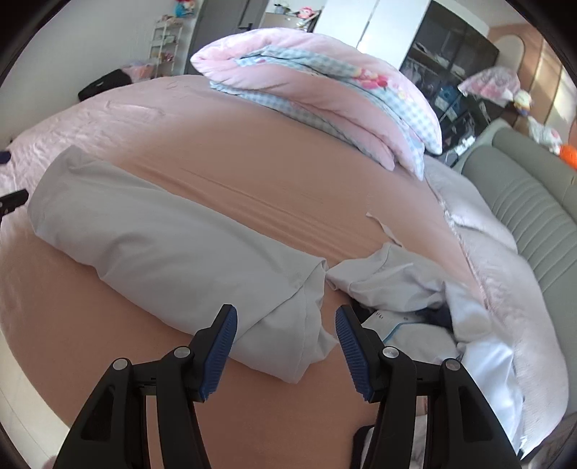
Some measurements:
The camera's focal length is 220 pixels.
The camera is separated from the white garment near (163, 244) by 5.9 inches.
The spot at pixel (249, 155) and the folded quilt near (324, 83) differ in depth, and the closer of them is the spot at pixel (249, 155).
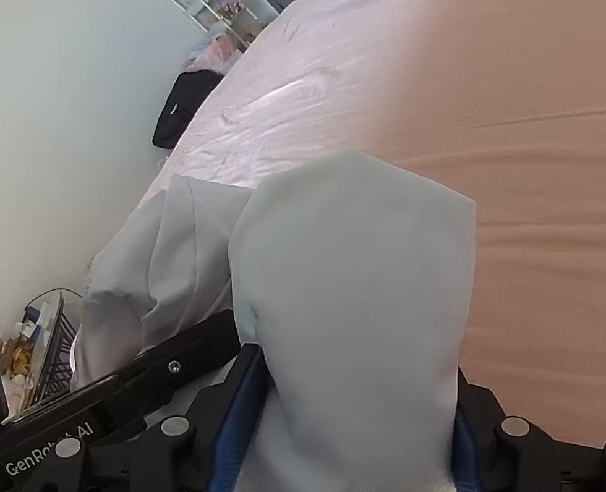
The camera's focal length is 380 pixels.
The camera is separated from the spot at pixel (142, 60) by 77.8 inches.
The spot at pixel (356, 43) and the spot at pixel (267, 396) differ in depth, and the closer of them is the spot at pixel (267, 396).
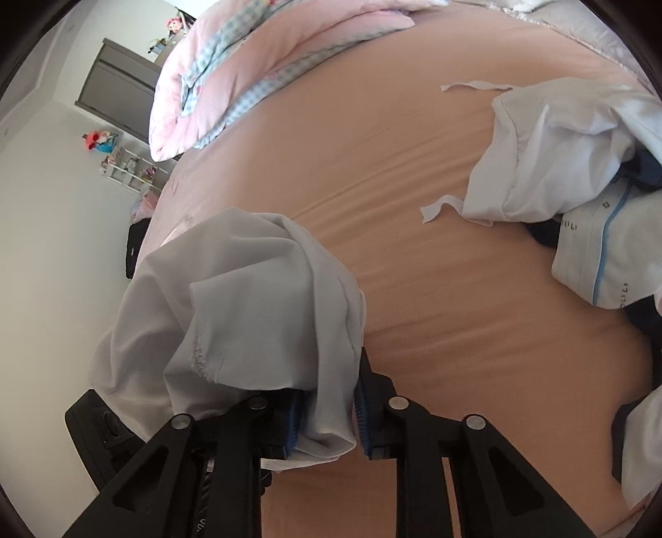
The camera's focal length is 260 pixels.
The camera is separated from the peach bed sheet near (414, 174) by 7.8 inches.
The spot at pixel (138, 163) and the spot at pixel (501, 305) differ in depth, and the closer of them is the spot at pixel (501, 305).
